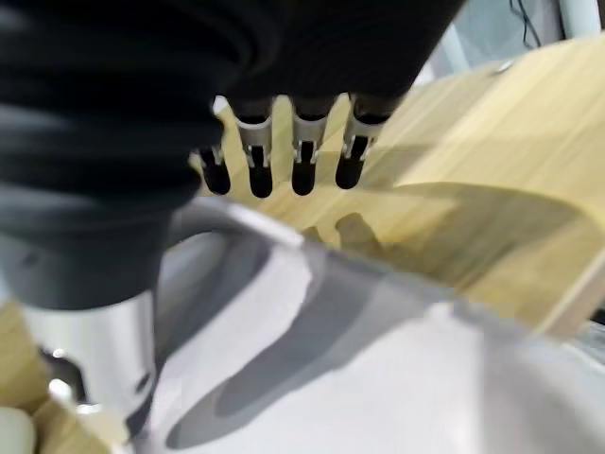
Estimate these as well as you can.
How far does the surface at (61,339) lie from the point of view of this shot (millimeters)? 61
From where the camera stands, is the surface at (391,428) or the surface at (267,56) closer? surface at (267,56)
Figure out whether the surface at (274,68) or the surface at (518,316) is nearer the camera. surface at (274,68)
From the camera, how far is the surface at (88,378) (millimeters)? 67
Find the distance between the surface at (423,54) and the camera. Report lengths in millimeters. 71
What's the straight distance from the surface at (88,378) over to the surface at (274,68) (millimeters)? 81
